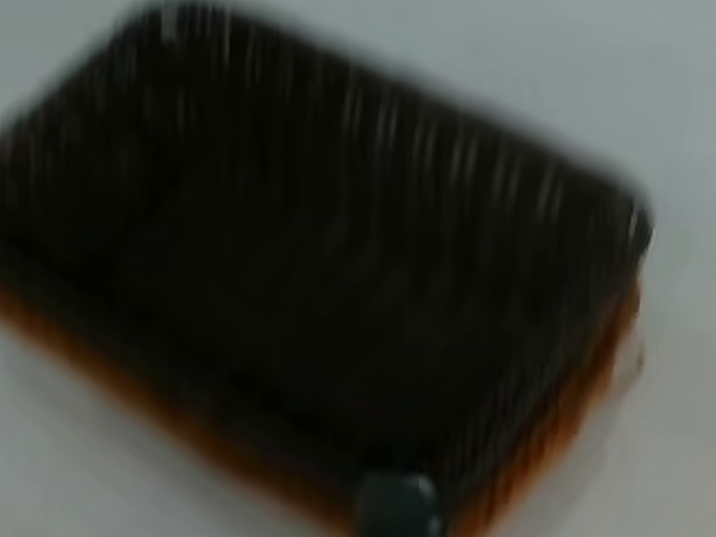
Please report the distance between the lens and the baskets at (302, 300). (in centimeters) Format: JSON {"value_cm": 69.5}
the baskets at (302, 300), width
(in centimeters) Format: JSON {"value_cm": 19.4}
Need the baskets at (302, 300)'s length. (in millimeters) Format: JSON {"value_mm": 298}
